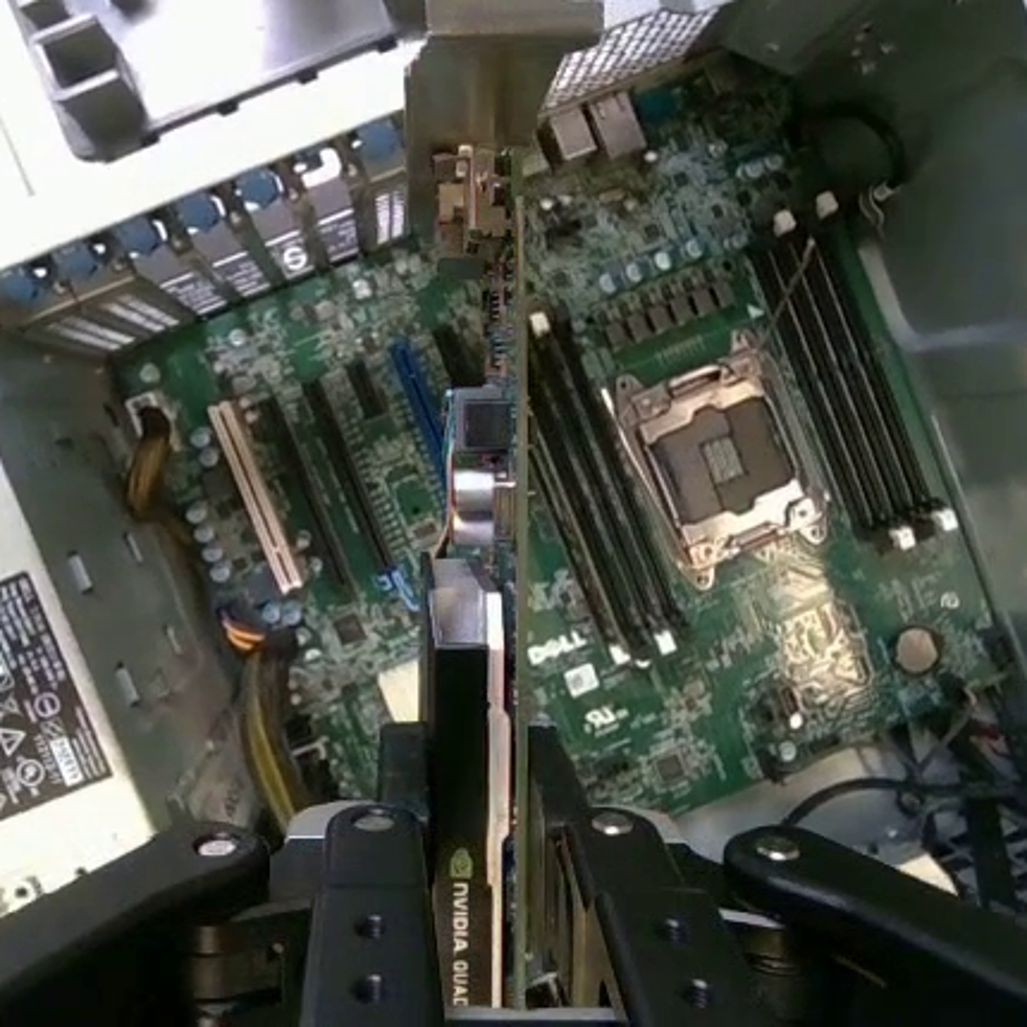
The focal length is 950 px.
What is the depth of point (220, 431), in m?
0.399
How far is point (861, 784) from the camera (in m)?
0.431
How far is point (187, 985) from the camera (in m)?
0.104
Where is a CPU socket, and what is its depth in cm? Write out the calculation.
Location: (715, 443)
Endpoints: (685, 374), (757, 548)
Span in pixels = √((757 - 685)² + (548 - 374)²) = 188 px
Actual span ≈ 8.4 cm
Depth = focal length · actual span / span in pixels = 950 · 8.4 / 188 = 42.4 cm
